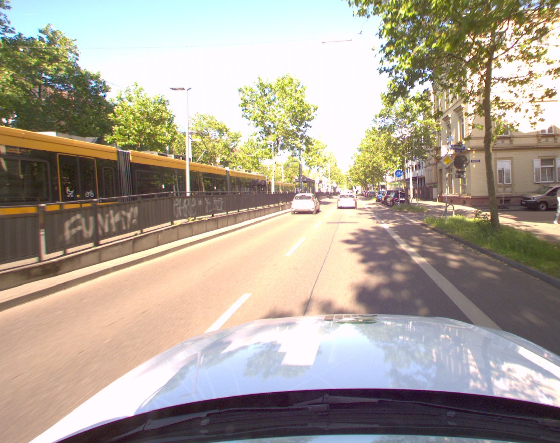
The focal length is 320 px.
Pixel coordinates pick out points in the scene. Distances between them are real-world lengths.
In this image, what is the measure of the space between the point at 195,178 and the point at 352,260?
49.1ft

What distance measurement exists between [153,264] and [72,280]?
5.37 feet

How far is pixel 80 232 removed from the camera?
7347 millimetres

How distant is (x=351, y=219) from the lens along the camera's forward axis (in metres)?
17.0

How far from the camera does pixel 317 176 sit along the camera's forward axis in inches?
2145

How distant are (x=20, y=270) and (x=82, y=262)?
3.81 feet

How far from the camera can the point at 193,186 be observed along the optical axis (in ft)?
66.2

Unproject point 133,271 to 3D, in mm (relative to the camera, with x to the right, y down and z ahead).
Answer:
(-2761, 930, 7216)

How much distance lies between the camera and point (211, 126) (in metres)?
62.4

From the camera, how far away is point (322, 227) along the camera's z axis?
1385 centimetres

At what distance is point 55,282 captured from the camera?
6.27 m

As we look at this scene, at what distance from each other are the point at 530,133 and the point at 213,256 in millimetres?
25812

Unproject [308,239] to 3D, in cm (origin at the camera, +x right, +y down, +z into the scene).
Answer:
(98, 55, 1056)

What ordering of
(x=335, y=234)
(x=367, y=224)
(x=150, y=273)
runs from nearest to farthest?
(x=150, y=273), (x=335, y=234), (x=367, y=224)

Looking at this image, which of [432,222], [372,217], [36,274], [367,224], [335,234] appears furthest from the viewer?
[372,217]

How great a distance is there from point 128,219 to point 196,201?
10.9ft

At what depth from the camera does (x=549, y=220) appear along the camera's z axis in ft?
41.4

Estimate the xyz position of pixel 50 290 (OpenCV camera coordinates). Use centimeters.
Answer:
(-340, 100, 593)

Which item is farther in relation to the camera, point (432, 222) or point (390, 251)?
point (432, 222)

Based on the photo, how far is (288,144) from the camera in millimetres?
28422

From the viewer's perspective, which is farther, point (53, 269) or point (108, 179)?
point (108, 179)

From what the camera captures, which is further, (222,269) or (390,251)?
(390,251)

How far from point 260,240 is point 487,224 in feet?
23.4
